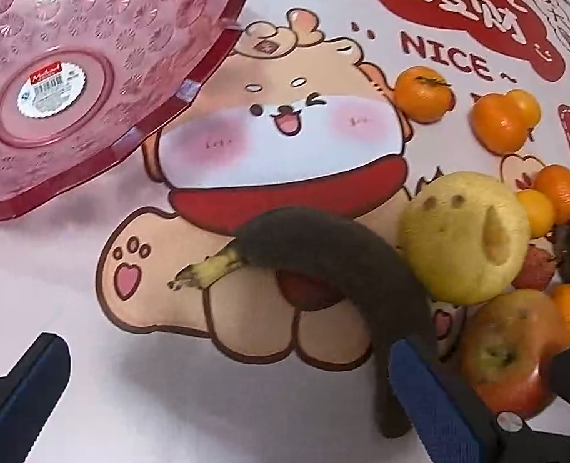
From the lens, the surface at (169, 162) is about 8.5 inches away.
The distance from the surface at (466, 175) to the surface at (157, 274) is 6.5 inches.
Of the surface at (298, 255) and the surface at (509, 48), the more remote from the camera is the surface at (509, 48).
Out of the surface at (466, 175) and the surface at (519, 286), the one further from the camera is the surface at (519, 286).
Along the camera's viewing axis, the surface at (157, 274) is 7.5 inches out.
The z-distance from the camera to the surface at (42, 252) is 7.3 inches.
